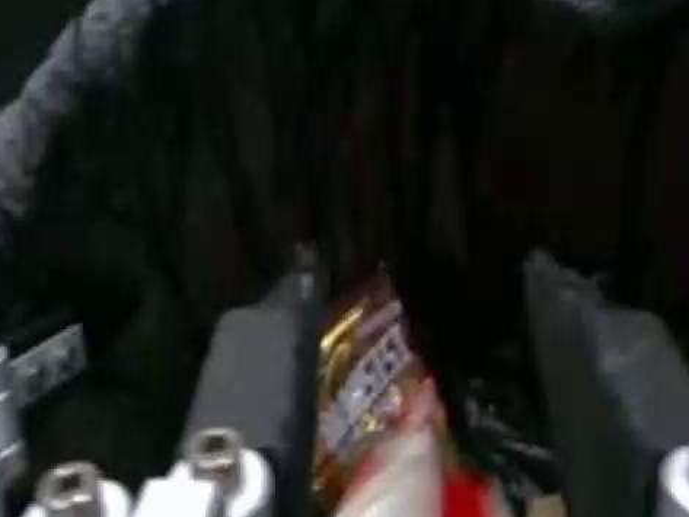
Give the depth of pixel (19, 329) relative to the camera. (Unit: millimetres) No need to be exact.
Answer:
roughly 205 millimetres
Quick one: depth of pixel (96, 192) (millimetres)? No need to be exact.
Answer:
roughly 214 millimetres
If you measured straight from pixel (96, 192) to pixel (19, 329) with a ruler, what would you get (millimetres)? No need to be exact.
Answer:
roughly 37 millimetres
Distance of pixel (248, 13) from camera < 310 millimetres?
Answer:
yes
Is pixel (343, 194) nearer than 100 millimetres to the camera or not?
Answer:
no
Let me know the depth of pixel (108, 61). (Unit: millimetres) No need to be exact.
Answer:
roughly 204 millimetres
